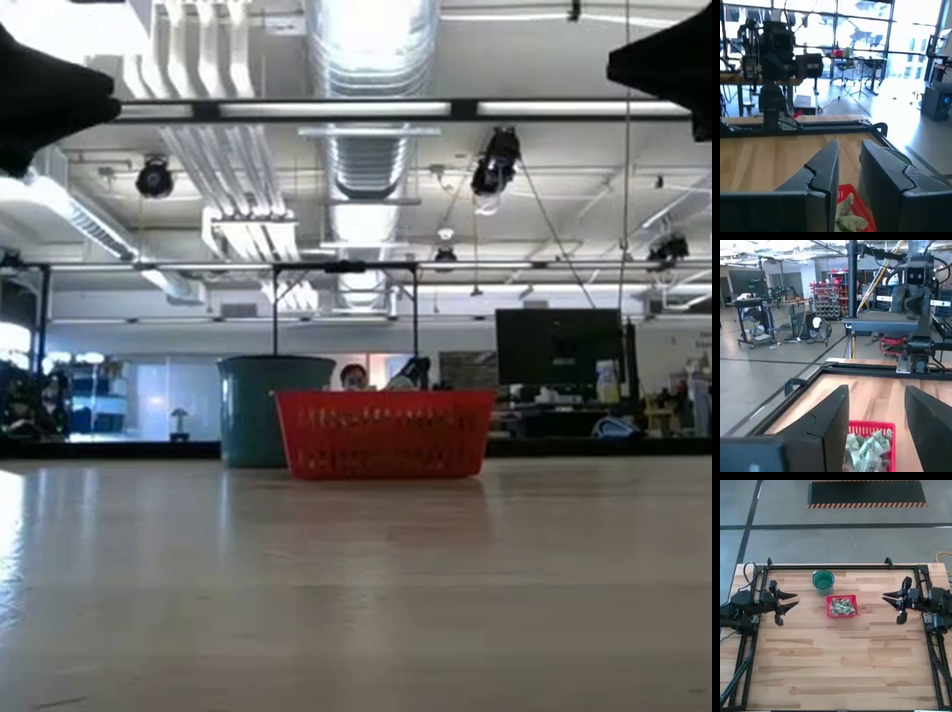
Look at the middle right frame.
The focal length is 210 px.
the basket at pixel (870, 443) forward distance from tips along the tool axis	192 millimetres.
